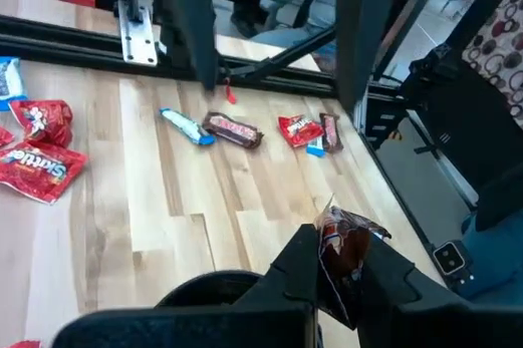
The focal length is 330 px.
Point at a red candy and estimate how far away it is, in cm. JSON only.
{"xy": [299, 129], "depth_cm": 60.7}
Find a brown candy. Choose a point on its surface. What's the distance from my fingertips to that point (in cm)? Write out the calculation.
Where the fingertips would meet: pixel (334, 240), depth ≈ 11.0 cm
Brown candy: pixel (222, 125), depth ≈ 52.3 cm
Forward = object depth - fingertip depth = 52.3 - 11.0 = 41.3 cm
Right of the fingertips ≈ -14.2 cm
Down from the fingertips ≈ -11.2 cm
Total distance = √(forward² + right² + down²) = √(41.3² + (-14.2)² + (-11.2)²) = 45.1 cm
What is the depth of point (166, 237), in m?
0.389
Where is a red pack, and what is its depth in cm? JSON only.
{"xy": [36, 166], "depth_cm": 36.2}
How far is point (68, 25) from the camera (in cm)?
53.9
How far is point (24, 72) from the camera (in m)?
0.448
